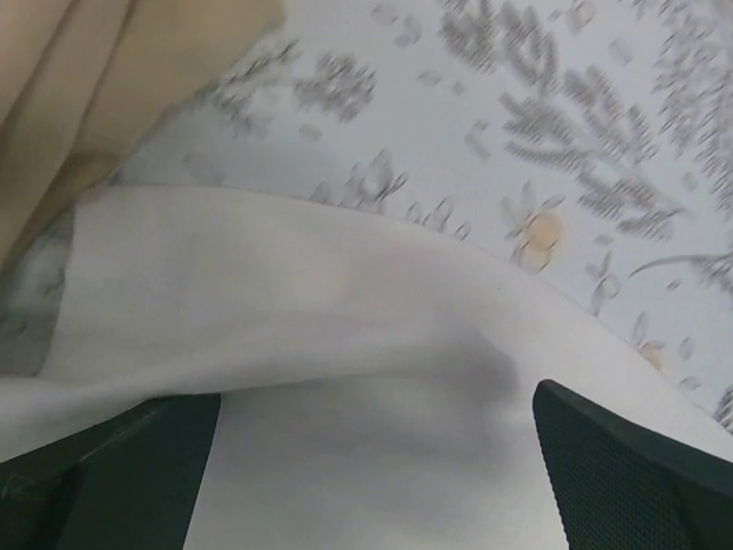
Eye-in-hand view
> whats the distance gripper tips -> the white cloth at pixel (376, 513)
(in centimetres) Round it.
I estimate 4 centimetres.
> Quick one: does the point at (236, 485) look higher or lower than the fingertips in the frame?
The point at (236, 485) is lower in the frame.
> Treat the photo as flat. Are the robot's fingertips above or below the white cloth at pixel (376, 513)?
The robot's fingertips appear above the white cloth at pixel (376, 513) in the photo.
